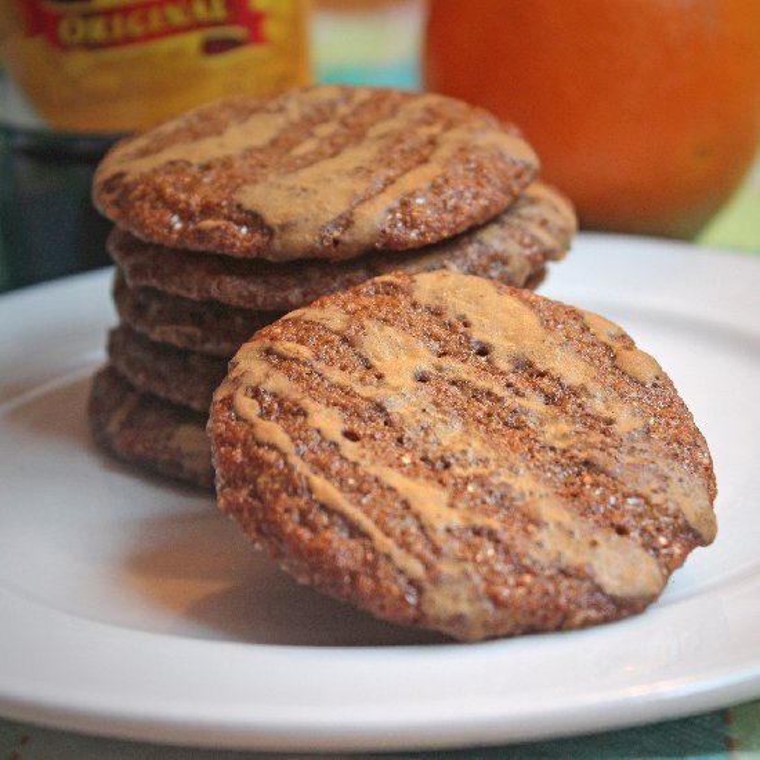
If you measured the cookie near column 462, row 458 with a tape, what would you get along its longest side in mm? around 73 millimetres
